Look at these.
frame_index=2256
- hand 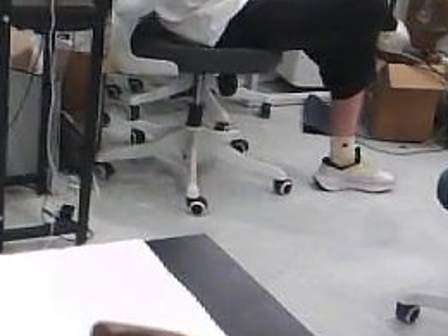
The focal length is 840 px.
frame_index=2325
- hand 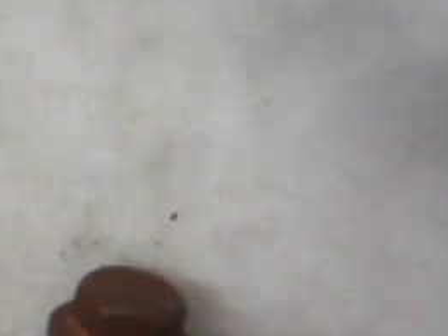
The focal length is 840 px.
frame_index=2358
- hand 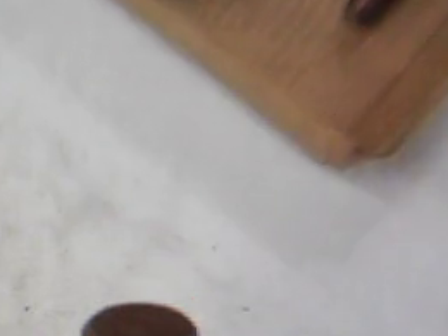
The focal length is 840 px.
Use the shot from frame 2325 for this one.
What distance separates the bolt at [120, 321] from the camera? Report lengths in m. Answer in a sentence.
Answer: The distance from the camera to the bolt at [120, 321] is 0.11 m.
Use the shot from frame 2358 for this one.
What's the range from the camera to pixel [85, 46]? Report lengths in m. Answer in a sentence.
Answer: The distance from the camera to pixel [85, 46] comes out to 0.27 m.
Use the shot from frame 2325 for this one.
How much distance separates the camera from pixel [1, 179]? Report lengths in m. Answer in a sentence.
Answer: The estimated depth of pixel [1, 179] from the camera is 0.12 m.
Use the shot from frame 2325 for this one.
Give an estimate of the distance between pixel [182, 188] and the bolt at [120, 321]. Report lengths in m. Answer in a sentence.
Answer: From pixel [182, 188] to the bolt at [120, 321] it is 0.02 m.
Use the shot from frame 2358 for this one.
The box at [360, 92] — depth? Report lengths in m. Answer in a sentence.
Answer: The z-distance from the camera to the box at [360, 92] is 0.27 m.
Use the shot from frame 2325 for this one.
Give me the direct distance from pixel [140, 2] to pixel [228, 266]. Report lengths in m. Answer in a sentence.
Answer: The Euclidean distance from pixel [140, 2] to pixel [228, 266] measures 0.04 m.
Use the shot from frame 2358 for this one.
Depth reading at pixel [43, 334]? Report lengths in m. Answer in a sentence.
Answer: The distance from the camera to pixel [43, 334] comes out to 0.27 m.
